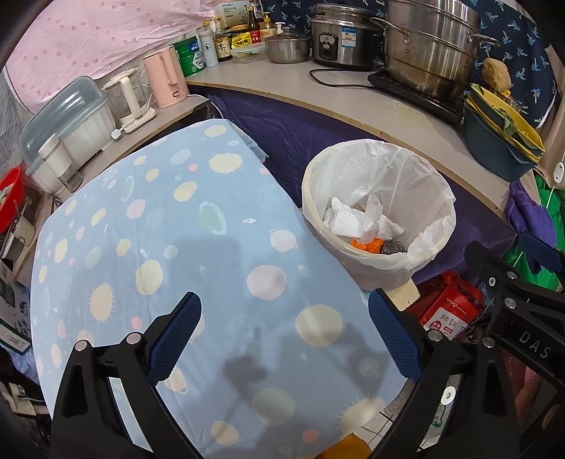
[request] What is the true 3D distance from the pale blue tablecloth at pixel (148, 226) to the pink kettle at pixel (164, 78)? Use a full sentence.
[reply] The distance of the pale blue tablecloth at pixel (148, 226) from the pink kettle at pixel (164, 78) is about 25.1 inches.
[request] Is distance camera to the round trash bin at pixel (380, 212) smaller than 30 inches? True or false?
[reply] true
[request] quick q: the pink kettle at pixel (164, 78) farther from cam than the curved countertop at pixel (353, 102)? True or false?
[reply] true
[request] Tell me how much more distant the steel wool scrubber at pixel (394, 246) is than the pale blue tablecloth at pixel (148, 226). Use a full sentence.
[reply] In this image, the steel wool scrubber at pixel (394, 246) is behind the pale blue tablecloth at pixel (148, 226) by roughly 3.1 inches.
[request] Any idea how far the round trash bin at pixel (380, 212) is from the curved countertop at pixel (353, 102)? Use a full sentence.
[reply] Taking depth into account, the round trash bin at pixel (380, 212) and the curved countertop at pixel (353, 102) are 10.8 inches apart.
[request] In terms of depth, which comes first from the camera: point (310, 121) or point (346, 328)? Use a full sentence.
[reply] Measured from the camera, the closer of point (310, 121) and point (346, 328) is point (346, 328).
[request] What distance is there between point (276, 372) and the steel wool scrubber at pixel (394, 246)? Use a full sentence.
[reply] In the real scene, point (276, 372) and the steel wool scrubber at pixel (394, 246) are separated by 12.6 inches, point to point.
